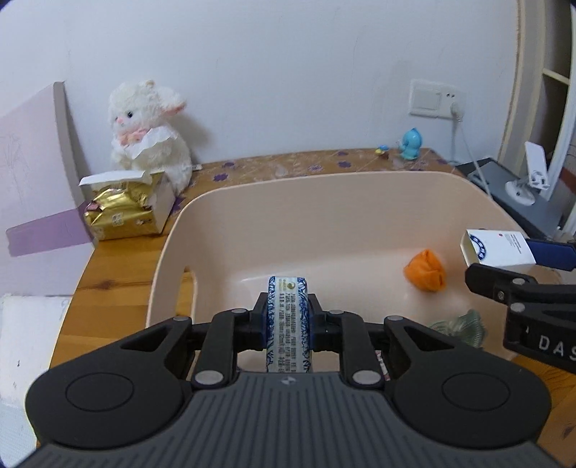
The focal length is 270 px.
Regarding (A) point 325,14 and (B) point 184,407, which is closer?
(B) point 184,407

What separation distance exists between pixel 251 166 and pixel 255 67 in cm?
20.8

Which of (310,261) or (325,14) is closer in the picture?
(310,261)

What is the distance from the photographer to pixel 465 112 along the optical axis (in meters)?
0.55

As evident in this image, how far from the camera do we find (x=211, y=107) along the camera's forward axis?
1.611 feet

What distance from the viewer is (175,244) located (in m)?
0.20

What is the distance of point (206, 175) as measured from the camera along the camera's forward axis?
521mm

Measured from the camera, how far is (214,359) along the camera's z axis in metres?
0.07

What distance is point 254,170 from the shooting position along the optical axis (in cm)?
52.6

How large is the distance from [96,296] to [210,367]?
33.8 centimetres

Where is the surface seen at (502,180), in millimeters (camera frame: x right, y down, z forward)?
(575, -149, 544)

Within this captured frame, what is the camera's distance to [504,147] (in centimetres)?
61.5

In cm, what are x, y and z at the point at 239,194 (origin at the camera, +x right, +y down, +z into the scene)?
(-4.6, -3.8, 24.6)

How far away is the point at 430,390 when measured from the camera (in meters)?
0.05

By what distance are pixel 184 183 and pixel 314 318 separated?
0.44 meters

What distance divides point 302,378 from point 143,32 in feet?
1.96

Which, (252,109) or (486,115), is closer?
(252,109)
